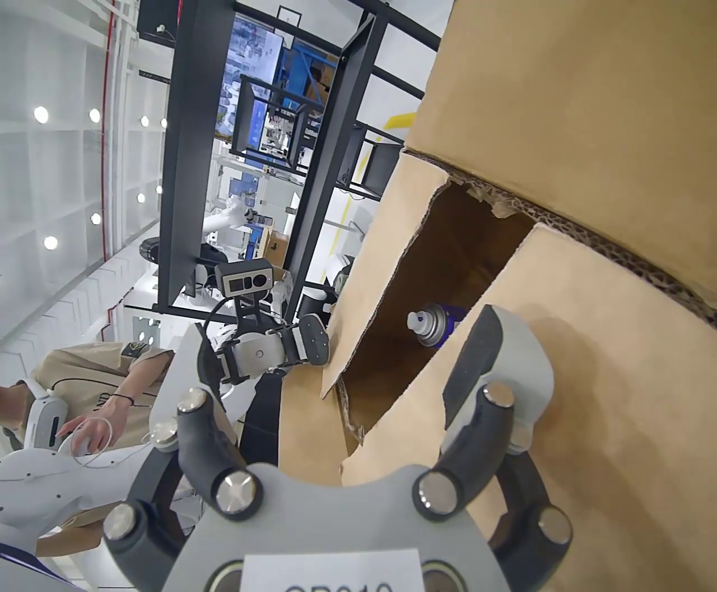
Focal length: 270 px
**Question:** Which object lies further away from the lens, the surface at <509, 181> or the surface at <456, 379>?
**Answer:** The surface at <509, 181>

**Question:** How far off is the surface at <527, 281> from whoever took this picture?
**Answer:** About 11.6 centimetres

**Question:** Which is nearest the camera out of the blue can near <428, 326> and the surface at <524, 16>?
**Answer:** The surface at <524, 16>

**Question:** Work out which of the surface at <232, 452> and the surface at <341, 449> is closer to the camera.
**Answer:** The surface at <232, 452>

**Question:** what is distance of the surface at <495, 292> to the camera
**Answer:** About 12.9 centimetres

